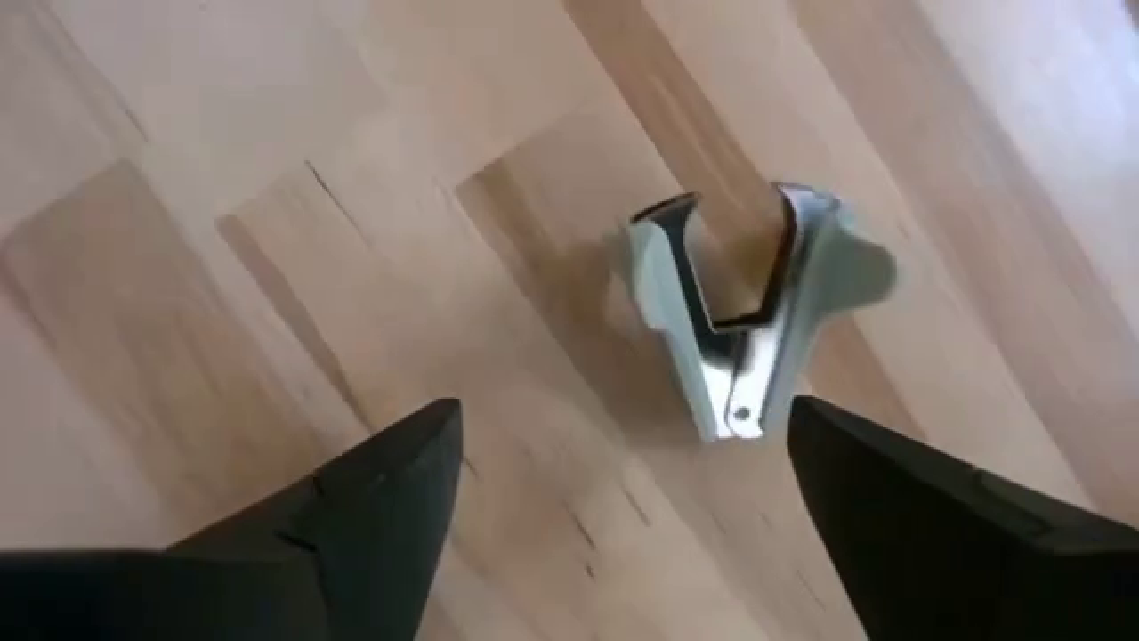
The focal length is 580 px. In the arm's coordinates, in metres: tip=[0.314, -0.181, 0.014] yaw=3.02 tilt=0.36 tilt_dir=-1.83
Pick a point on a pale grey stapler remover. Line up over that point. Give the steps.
Pale grey stapler remover: pixel (748, 330)
Going straight down, the gripper lands at: (620, 401)
Error right in the image ≈ 0.025 m
Error up in the image ≈ 0.017 m
Image right, in the arm's axes = (cos(yaw), sin(yaw)) = (cos(3.02), sin(3.02)) = (-0.993, 0.121)
Image up, in the arm's axes = (-sin(yaw), cos(yaw)) = (-0.121, -0.993)
Move = error right × image right + error up × image up = 0.025 × (-0.993, 0.121) + 0.017 × (-0.121, -0.993) = (-0.027, -0.014) m
New position = tip + move = (0.314, -0.181) + (-0.027, -0.014) = (0.287, -0.195) m
Length of the move = √((-0.027)² + (-0.014)²) = 0.030 m
Lined up before moving (within 0.02 m)? 0.030 ≥ 0.02, so no
